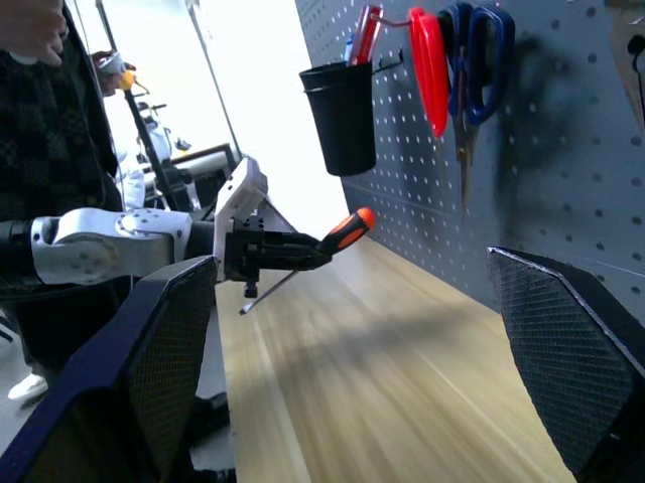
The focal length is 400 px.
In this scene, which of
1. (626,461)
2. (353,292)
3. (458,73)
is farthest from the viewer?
(353,292)

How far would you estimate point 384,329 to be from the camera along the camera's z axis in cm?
47.1

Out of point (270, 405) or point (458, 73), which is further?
point (270, 405)

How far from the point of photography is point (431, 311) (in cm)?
47.4

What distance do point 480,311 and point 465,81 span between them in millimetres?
261

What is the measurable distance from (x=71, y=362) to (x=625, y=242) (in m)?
0.299

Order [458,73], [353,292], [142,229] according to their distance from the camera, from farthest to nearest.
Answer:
[353,292] → [142,229] → [458,73]

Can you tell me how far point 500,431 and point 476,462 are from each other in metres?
0.034

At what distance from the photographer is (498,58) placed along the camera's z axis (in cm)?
25.6

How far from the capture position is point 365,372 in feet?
1.349

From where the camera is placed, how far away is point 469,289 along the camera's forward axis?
45.1cm

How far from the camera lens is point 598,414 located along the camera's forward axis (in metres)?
0.064

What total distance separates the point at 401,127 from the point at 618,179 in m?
0.258

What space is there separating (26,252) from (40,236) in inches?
0.67

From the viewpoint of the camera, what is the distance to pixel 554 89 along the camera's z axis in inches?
10.09

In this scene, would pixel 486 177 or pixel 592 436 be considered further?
pixel 486 177

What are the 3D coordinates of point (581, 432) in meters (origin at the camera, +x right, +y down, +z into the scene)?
(0.046, 0.034, 0.068)

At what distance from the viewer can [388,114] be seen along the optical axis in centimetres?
48.3

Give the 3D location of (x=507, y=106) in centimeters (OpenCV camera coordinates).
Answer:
(14.4, -10.1, 29.9)

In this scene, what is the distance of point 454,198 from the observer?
414 mm

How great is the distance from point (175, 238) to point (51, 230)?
10.1 cm

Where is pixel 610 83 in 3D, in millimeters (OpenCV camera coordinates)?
(165, -88, 222)

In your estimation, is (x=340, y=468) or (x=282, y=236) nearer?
(x=340, y=468)
